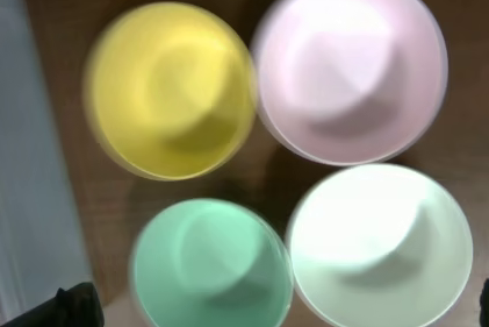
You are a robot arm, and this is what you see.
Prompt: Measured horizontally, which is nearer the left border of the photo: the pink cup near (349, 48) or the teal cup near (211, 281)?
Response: the teal cup

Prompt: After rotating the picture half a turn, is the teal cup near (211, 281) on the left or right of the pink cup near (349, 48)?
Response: right

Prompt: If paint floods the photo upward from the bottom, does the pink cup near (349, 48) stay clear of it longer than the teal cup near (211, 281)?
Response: yes

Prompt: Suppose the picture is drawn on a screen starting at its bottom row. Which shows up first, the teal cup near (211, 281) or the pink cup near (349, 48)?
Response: the teal cup

